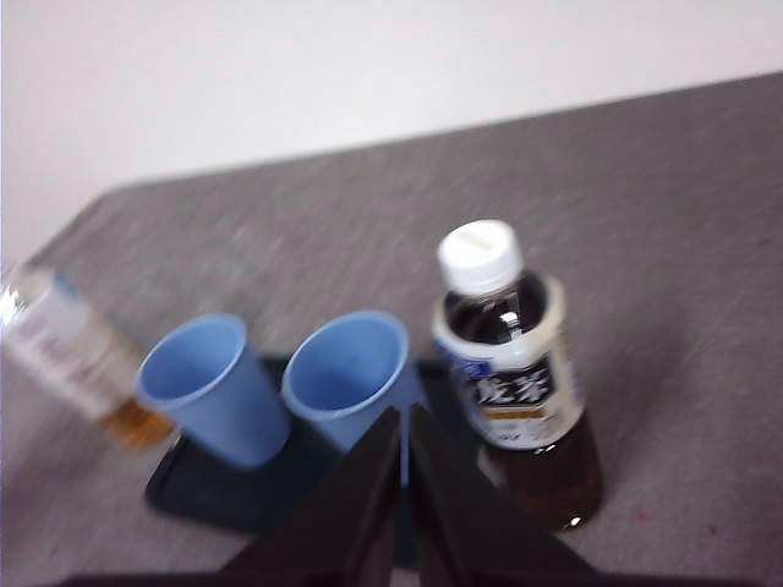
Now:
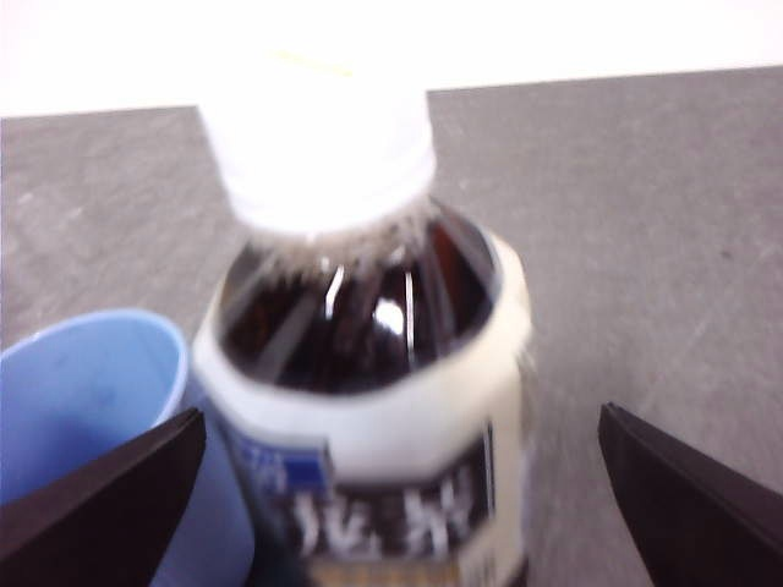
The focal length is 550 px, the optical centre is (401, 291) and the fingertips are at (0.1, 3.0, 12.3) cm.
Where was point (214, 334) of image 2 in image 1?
[445, 325]
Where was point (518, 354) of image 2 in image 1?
[559, 324]
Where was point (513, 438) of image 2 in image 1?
[561, 356]
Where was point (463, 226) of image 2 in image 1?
[534, 280]
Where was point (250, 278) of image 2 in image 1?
[455, 305]
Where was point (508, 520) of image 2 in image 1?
[563, 390]
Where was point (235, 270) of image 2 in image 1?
[447, 302]
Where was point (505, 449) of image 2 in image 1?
[558, 360]
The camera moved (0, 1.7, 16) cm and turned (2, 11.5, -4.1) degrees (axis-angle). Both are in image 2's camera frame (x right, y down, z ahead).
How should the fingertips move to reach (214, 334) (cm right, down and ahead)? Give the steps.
Match in image 1: (445, 325)
Lens distortion: small
Corrected for the turn = (445, 325) rotated by (-2, -11.5, 4.1) degrees = (331, 344)
Disparity in x = 331 - 214 = 117 px
Pixels from centre = 331 - 401 = -70 px
Depth = (focal length × move right - pixels from centre × move ahead) / disparity = (550 × 0 - (-70) × 16) / 117 = (0 - (-1120)) / 117 = 1120 / 117 = 9.6 cm
Right of the camera = (x - centre x) × depth / focal length = (214 - 401) × 9.6 / 550 = -3.3 cm
Down from the camera = (y - centre y) × depth / focal length = (334 - 291) × 9.6 / 550 = 0.8 cm
From the fingertips = (right, down, depth) - fingertips = (-3.3, 0.8, 9.6) - (0.1, 3.0, 12.3) = (-3.4, -2.2, -2.7) cm
Would closing now pinch that exact spot? no
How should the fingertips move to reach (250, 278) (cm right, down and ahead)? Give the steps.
Match in image 1: (455, 305)
Lens distortion: small
Corrected for the turn = (455, 305) rotated by (-2, -11.5, 4.1) degrees = (342, 324)
Disparity in x = 342 - 250 = 92 px
Pixels from centre = 342 - 401 = -59 px
Depth = (focal length × move right - pixels from centre × move ahead) / disparity = (550 × 0 - (-59) × 16) / 92 = (0 - (-944)) / 92 = 944 / 92 = 10.3 cm
Right of the camera = (x - centre x) × depth / focal length = (250 - 401) × 10.3 / 550 = -2.8 cm
Down from the camera = (y - centre y) × depth / focal length = (278 - 291) × 10.3 / 550 = -0.2 cm
From the fingertips = (right, down, depth) - fingertips = (-2.8, -0.2, 10.3) - (0.1, 3.0, 12.3) = (-2.9, -3.2, -2.0) cm
Would closing now pinch that exact spot? no
